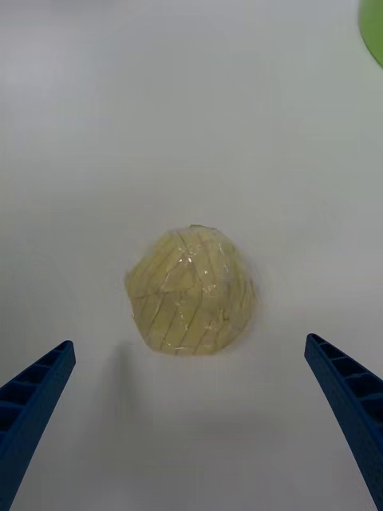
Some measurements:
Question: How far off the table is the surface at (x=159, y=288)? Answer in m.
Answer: 0.055

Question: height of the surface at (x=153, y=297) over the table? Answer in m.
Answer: 0.051

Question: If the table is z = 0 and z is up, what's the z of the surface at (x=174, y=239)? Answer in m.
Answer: 0.050

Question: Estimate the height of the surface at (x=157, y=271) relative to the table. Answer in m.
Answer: 0.054

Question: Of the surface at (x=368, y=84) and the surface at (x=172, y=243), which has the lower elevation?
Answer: surface at (x=368, y=84)

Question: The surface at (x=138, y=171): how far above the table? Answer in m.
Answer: 0.000

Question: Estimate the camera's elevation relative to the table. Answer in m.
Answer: 0.197

